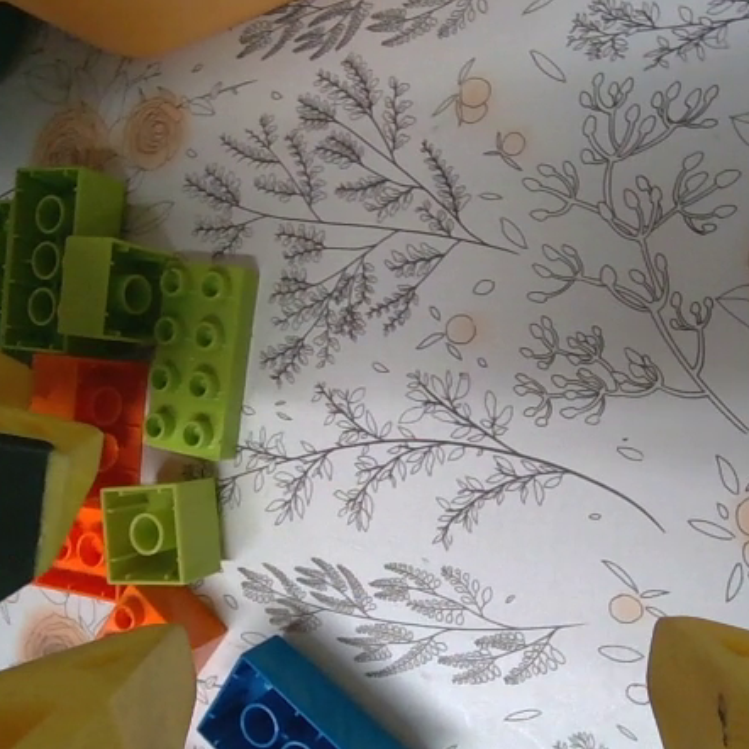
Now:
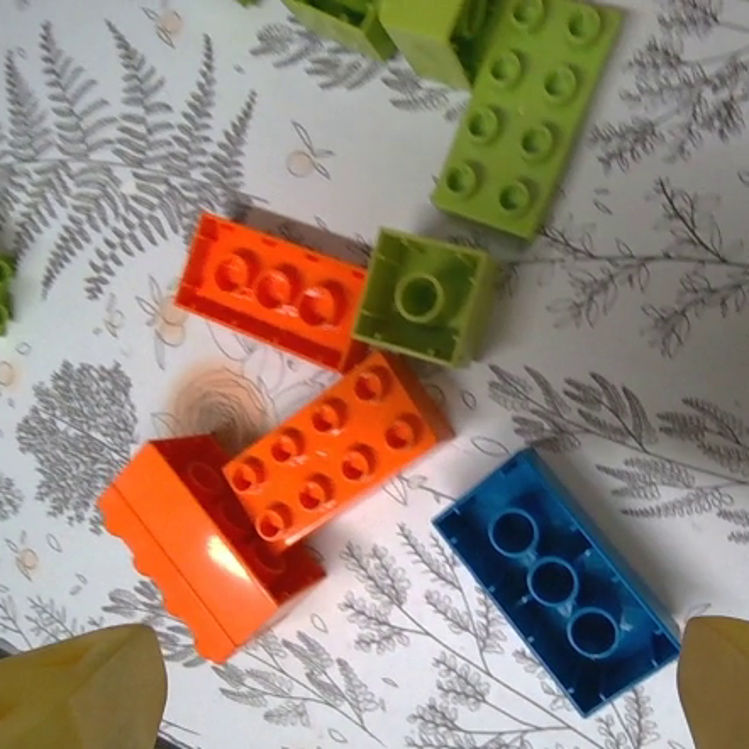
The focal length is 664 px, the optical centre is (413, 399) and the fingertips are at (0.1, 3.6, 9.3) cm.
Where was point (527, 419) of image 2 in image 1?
[276, 608]
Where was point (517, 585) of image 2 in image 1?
out of view
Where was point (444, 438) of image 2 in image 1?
[221, 636]
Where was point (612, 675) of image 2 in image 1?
out of view
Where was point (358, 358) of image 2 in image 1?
[121, 591]
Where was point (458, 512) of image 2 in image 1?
[213, 716]
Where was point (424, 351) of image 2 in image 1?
[161, 578]
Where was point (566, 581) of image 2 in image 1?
out of view
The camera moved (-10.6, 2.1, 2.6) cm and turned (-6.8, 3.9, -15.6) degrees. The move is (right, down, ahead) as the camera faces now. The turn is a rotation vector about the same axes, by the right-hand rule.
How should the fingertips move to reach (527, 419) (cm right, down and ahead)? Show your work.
Same point in image 1: (276, 608)
Lens distortion: small
With the camera's turn undone = (276, 608) rotated by (6.8, -3.9, 15.6) degrees = (192, 478)
Shift in x = 192 - 527 = -335 px
Pixels from centre = 192 - 413 = -221 px
Depth = (focal length * move right - pixels from centre * move ahead) / shift = (664 * (-10.6) - (-221) * 2.6) / (-335) = (-7038.4 - (-574.6)) / (-335) = -6463.8 / (-335) = 19.3 cm
Right of the camera = (x - centre x) * depth / focal length = (527 - 413) * 19.3 / 664 = 3.3 cm
Down from the camera = (y - centre y) * depth / focal length = (419 - 399) * 19.3 / 664 = 0.6 cm
Offset = (right, down, depth) - fingertips = (3.3, 0.6, 19.3) - (0.1, 3.6, 9.3) = (3.2, -3.0, 10.0) cm
Between the fingers? no
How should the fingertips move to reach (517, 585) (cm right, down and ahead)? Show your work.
Same point in image 1: out of view, so can't triangulate
Depth by eye ~ 17.8 cm
Right of the camera = (x - centre x) * depth / focal length = (517 - 413) * 17.8 / 664 = 2.8 cm
Down from the camera = (y - centre y) * depth / focal length = (585 - 399) * 17.8 / 664 = 5.0 cm
Offset = (right, down, depth) - fingertips = (2.8, 5.0, 17.8) - (0.1, 3.6, 9.3) = (2.7, 1.4, 8.5) cm
Between the fingers? no
